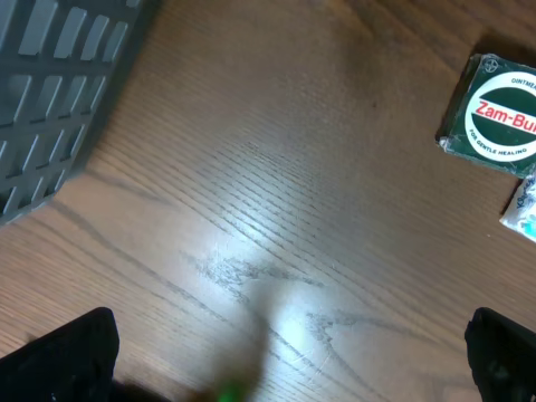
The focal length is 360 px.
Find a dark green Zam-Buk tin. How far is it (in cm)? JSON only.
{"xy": [513, 101], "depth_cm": 22.6}
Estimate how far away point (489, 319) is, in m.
0.086
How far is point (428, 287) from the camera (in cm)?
29.1
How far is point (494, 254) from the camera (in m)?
0.277
